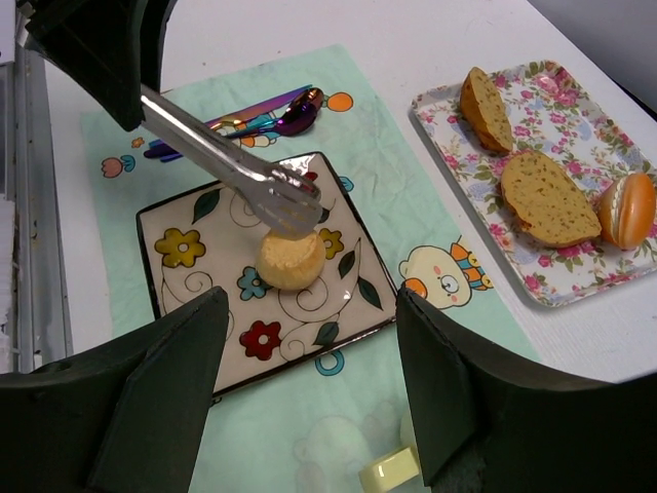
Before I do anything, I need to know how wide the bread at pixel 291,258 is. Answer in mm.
61 mm
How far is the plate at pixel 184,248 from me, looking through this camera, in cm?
40 cm
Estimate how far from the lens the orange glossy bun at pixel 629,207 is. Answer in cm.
37 cm
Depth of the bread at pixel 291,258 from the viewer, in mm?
346 mm
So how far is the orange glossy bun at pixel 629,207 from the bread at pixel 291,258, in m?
0.32 m
